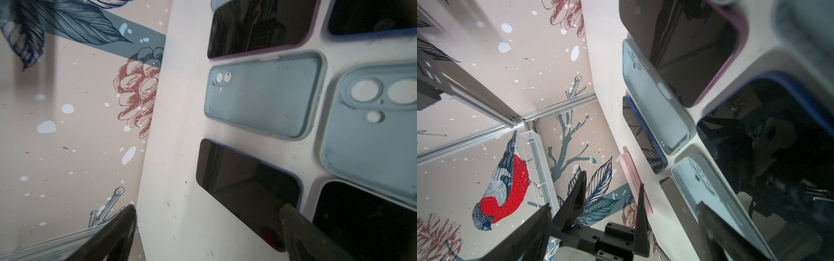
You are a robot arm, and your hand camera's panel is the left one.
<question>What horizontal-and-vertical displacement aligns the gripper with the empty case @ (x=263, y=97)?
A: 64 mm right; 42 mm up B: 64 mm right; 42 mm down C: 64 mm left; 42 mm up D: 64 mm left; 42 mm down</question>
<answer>A</answer>
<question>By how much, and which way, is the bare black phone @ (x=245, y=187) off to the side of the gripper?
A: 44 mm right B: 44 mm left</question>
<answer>A</answer>
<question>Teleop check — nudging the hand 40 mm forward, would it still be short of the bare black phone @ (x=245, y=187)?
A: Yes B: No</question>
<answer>A</answer>
